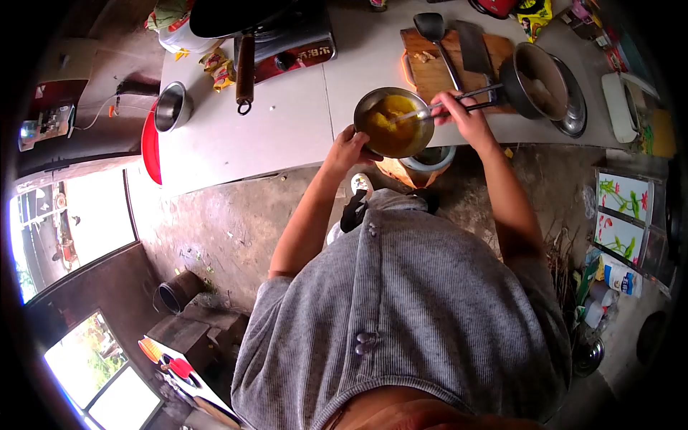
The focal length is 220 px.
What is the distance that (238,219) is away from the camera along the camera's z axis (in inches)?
58.58

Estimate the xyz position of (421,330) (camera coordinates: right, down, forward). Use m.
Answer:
(0.064, 0.105, 0.162)

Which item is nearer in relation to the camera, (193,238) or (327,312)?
(327,312)

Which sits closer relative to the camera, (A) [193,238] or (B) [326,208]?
(B) [326,208]

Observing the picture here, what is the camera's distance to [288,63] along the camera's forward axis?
0.47 metres

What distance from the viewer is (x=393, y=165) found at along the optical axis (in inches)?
31.26

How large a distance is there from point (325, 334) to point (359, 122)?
0.36m

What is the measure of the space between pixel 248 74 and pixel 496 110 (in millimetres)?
576

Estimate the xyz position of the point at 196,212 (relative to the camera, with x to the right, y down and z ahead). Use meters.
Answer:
(-1.251, 0.020, 1.500)

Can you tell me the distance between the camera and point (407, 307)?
0.596ft

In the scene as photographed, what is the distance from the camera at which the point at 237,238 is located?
4.974ft

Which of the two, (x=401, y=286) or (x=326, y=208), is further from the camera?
(x=326, y=208)

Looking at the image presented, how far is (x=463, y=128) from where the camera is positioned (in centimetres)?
29.7

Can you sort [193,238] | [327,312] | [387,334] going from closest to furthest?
1. [387,334]
2. [327,312]
3. [193,238]

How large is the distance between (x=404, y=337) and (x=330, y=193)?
10.35 inches

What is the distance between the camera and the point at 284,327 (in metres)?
0.19

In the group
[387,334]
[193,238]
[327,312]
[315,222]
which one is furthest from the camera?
[193,238]

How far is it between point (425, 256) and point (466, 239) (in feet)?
0.19

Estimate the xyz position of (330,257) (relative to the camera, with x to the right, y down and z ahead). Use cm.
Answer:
(-2.1, 5.5, 24.9)

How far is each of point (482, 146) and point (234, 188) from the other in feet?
5.02

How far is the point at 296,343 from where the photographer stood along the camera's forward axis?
17.6 centimetres

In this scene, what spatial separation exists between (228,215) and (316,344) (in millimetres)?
1590

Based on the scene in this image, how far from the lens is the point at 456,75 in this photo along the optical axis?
18.45 inches
